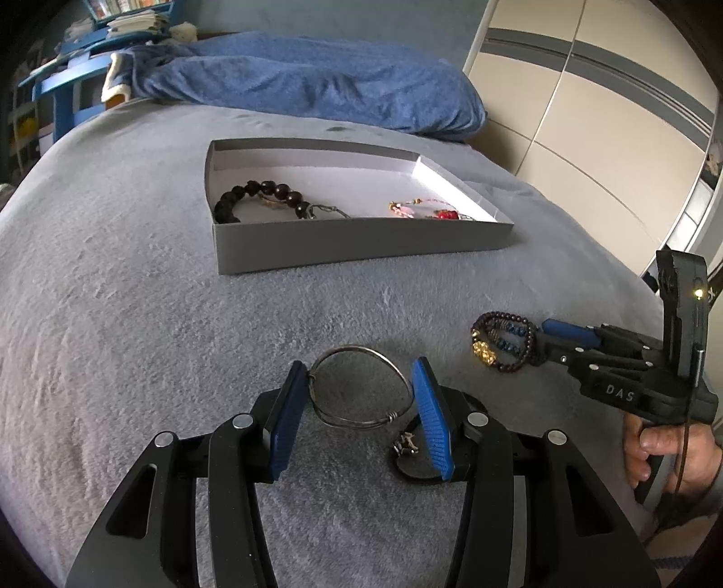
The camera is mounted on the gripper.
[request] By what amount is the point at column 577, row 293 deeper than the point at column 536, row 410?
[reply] 14.2 cm farther.
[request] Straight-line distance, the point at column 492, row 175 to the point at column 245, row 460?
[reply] I get 80.1 cm.
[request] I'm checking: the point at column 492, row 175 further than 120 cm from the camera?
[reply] nope
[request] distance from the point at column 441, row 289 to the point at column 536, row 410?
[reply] It's about 11.1 cm.
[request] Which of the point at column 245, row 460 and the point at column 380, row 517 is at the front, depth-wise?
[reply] That's the point at column 245, row 460.
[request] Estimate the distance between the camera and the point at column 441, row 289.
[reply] I'd say 20.2 cm.
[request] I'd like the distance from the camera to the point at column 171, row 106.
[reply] I'd estimate 52.3 cm.
